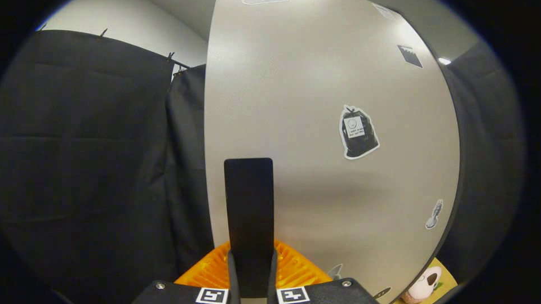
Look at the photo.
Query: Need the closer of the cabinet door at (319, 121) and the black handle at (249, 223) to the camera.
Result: the black handle
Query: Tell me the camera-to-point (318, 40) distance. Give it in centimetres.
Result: 16.3 centimeters
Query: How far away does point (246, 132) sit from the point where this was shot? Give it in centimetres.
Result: 16.7 centimeters
